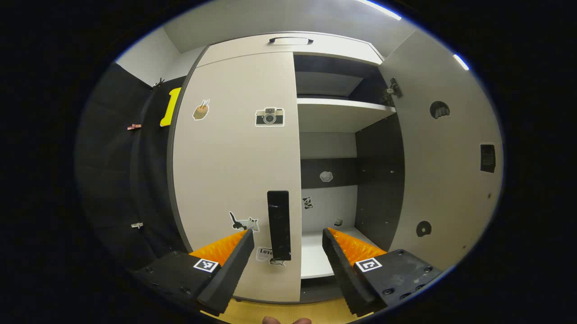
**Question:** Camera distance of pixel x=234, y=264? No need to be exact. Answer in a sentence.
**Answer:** Measured from the camera, pixel x=234, y=264 is 79 mm away.

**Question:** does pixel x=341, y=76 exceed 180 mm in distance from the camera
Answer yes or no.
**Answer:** Yes.

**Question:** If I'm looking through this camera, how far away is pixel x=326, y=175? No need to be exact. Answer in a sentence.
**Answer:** The estimated depth of pixel x=326, y=175 from the camera is 570 mm.

